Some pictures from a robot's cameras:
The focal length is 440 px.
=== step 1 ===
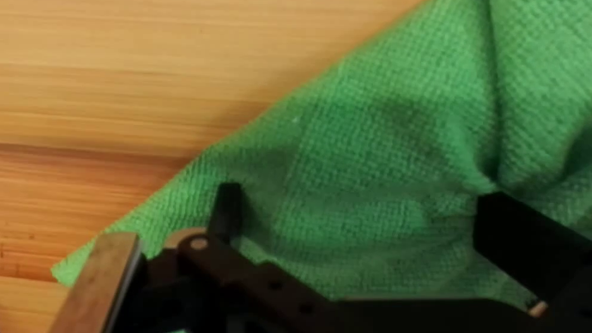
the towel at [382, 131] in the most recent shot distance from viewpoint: 137 mm.
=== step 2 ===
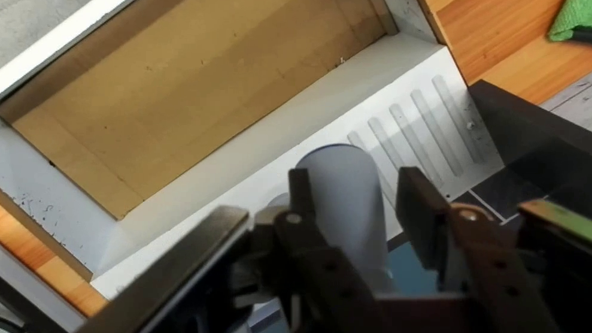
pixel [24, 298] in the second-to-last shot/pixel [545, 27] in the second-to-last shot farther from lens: Pixel [24, 298] in the second-to-last shot.
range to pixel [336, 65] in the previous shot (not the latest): 137 mm.
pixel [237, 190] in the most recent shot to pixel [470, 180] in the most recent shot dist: 184 mm.
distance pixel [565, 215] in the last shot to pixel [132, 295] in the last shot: 118 mm.
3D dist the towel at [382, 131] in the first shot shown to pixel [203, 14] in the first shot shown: 71 mm.
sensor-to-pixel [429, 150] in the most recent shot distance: 337 mm.
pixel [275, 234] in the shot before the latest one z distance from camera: 150 mm.
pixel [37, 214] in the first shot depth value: 174 mm.
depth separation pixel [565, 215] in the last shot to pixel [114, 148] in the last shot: 262 mm.
